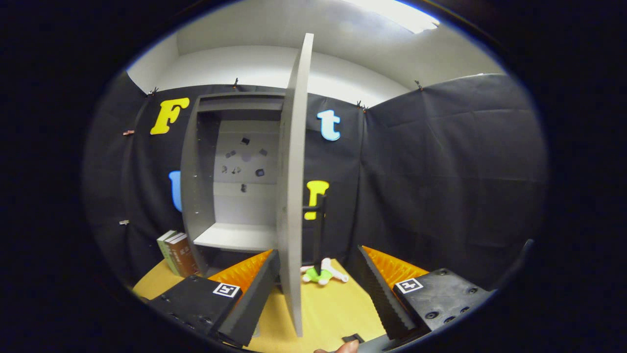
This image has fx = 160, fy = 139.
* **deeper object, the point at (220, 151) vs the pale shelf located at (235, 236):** point at (220, 151)
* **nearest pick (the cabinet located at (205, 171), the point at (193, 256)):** point at (193, 256)
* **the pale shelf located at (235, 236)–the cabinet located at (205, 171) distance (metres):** 0.35
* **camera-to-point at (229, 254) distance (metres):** 0.69
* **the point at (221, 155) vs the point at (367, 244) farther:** point at (367, 244)
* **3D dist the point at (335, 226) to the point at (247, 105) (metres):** 0.97
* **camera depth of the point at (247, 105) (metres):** 0.46
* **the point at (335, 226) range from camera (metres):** 1.07
